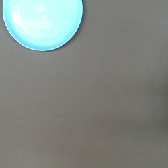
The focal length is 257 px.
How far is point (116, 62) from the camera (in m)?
0.614
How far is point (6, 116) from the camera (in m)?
0.653
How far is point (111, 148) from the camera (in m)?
0.649
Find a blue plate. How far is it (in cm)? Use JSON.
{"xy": [42, 9], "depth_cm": 59.9}
